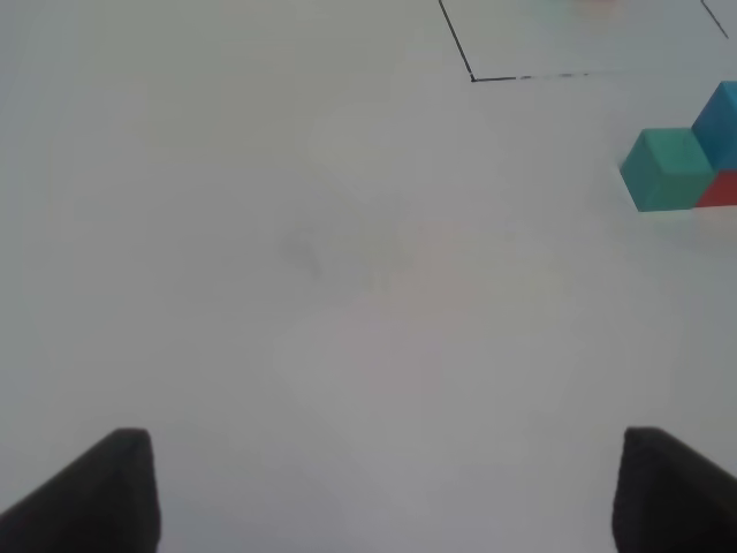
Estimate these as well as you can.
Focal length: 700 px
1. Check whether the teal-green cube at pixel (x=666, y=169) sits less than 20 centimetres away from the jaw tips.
no
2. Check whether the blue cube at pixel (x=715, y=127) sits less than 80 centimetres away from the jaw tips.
yes
